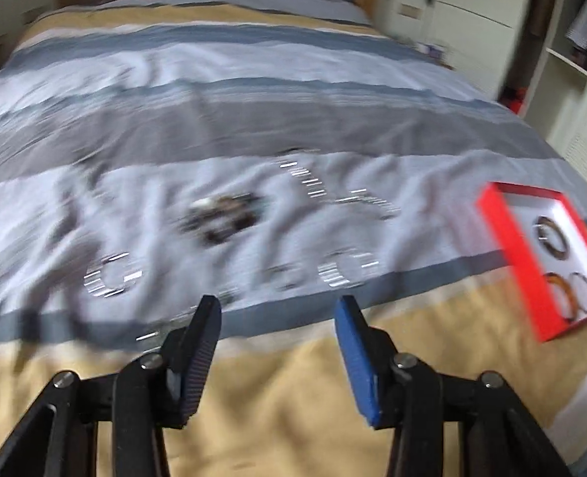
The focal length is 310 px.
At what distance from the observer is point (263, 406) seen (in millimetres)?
168

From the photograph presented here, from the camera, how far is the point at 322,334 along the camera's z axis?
0.681 feet

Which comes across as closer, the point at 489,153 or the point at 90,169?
the point at 90,169

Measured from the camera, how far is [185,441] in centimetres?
14.2

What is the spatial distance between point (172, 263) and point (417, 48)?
2.042 meters

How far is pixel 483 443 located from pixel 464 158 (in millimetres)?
448

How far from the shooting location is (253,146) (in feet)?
1.134

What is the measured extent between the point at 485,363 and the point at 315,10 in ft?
5.058

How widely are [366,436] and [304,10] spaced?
5.113 ft

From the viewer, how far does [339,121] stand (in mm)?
431

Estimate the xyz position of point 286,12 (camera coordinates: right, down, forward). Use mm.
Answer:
(-21, -1021, 1118)

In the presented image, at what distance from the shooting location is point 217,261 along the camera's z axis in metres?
0.233

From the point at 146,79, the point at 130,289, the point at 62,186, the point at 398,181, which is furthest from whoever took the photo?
the point at 146,79

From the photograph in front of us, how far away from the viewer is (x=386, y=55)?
86.3 centimetres

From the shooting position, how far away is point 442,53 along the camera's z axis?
1550 millimetres

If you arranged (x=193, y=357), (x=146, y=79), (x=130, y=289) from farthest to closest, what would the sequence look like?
1. (x=146, y=79)
2. (x=130, y=289)
3. (x=193, y=357)

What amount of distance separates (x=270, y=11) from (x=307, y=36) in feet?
1.341

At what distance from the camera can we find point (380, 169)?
362mm

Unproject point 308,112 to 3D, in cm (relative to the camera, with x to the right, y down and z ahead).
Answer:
(2.4, -18.9, 43.6)

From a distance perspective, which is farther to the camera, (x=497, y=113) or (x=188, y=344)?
(x=497, y=113)

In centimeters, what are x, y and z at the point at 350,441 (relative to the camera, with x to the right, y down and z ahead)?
(3.6, 12.3, 15.5)

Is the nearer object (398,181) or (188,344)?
(188,344)

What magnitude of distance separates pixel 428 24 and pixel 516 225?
210.5 centimetres
